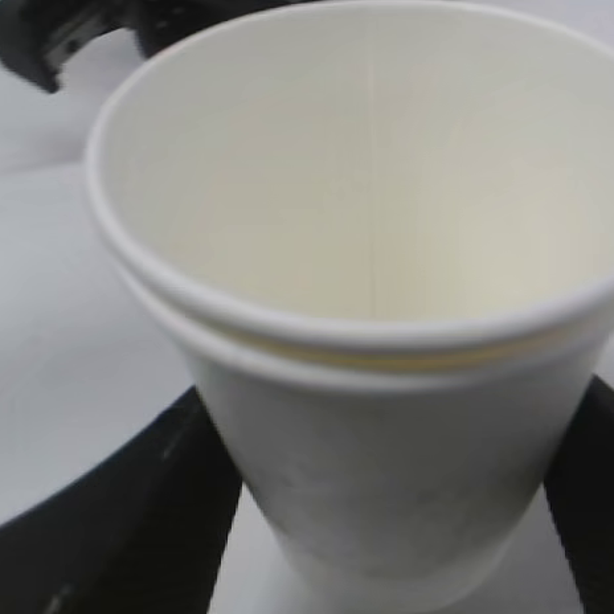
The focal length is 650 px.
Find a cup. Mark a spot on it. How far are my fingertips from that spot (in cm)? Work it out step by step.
Where the fingertips would meet: at (393, 408), depth: about 12.1 cm
Cup: at (389, 213), depth: about 12.4 cm
Ahead = object depth - fingertip depth = 12.4 - 12.1 = 0.3 cm
Right of the fingertips: about -0.1 cm
Down from the fingertips: about -3.7 cm
Total distance = sqrt(ahead^2 + right^2 + down^2) = sqrt(0.3^2 + (-0.1)^2 + (-3.7)^2) = 3.7 cm
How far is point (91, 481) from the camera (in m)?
0.08
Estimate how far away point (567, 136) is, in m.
0.10
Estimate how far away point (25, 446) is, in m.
0.17
